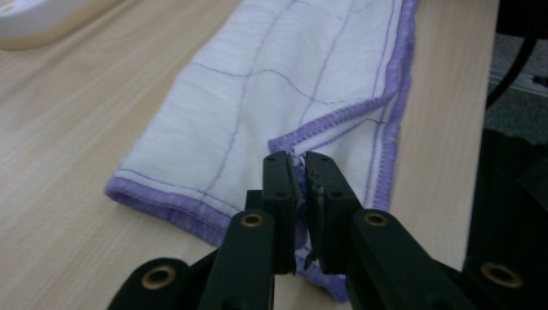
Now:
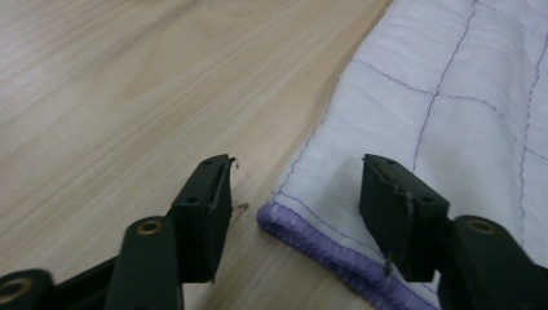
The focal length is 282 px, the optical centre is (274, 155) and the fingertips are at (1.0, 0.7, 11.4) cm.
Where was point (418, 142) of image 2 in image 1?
[238, 114]
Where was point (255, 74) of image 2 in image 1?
[120, 92]
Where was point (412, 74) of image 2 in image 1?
[234, 64]
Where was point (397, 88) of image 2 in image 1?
[222, 78]
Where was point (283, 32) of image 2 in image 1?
[146, 56]
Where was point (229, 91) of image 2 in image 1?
[97, 109]
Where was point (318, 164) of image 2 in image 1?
[150, 140]
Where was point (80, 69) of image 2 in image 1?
out of view
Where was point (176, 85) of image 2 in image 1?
[53, 114]
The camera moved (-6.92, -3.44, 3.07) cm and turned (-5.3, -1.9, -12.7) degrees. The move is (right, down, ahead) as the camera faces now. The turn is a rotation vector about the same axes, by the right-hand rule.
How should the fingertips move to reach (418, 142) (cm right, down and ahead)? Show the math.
Same point in image 1: (238, 114)
Lens distortion: small
With the camera's turn undone = (238, 114) rotated by (5.3, 1.9, 12.7) degrees = (260, 81)
Disparity in x = 260 - 418 = -158 px
Pixels from centre = 260 - 274 = -14 px
Depth = (focal length · move right - pixels from centre · move ahead) / disparity = (282 · (-6.92) - (-14) · 3.07) / (-158) = (-1951.44 - (-42.98)) / (-158) = -1908.46 / (-158) = 12.1 cm
Right of the camera = (x - centre x) · depth / focal length = (418 - 274) · 12.1 / 282 = 6.2 cm
Down from the camera = (y - centre y) · depth / focal length = (142 - 155) · 12.1 / 282 = -0.6 cm
From the fingertips = (right, down, depth) - fingertips = (6.2, -0.6, 12.1) - (1.0, 0.7, 11.4) = (5.2, -1.3, 0.7) cm
Is that point where the fingertips would close? no
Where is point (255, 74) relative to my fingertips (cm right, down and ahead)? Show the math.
Same point in image 1: (120, 92)
Lens distortion: small
With the camera's turn undone = (120, 92) rotated by (5.3, 1.9, 12.7) degrees = (148, 33)
Disparity in x = 148 - 255 = -107 px
Pixels from centre = 148 - 274 = -126 px
Depth = (focal length · move right - pixels from centre · move ahead) / disparity = (282 · (-6.92) - (-126) · 3.07) / (-107) = (-1951.44 - (-386.82)) / (-107) = -1564.62 / (-107) = 14.6 cm
Right of the camera = (x - centre x) · depth / focal length = (255 - 274) · 14.6 / 282 = -1.0 cm
Down from the camera = (y - centre y) · depth / focal length = (74 - 155) · 14.6 / 282 = -4.2 cm
From the fingertips = (right, down, depth) - fingertips = (-1.0, -4.2, 14.6) - (1.0, 0.7, 11.4) = (-2.0, -4.9, 3.2) cm
Is that point where the fingertips would close? no
